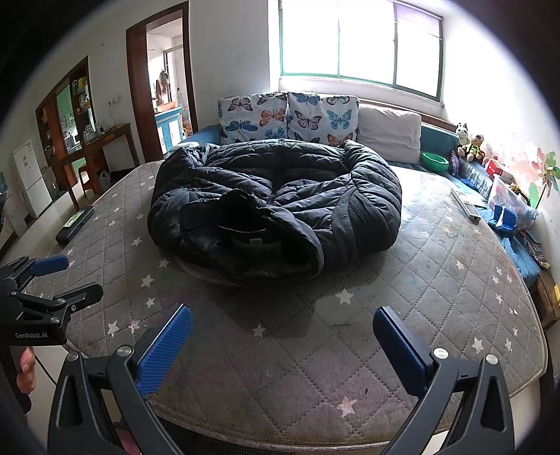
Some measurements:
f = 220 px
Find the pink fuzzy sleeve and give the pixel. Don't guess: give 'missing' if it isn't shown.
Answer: missing
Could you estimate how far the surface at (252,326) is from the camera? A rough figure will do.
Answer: About 0.23 m from the camera.
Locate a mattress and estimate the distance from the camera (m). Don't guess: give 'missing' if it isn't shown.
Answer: (420,315), 0.23 m
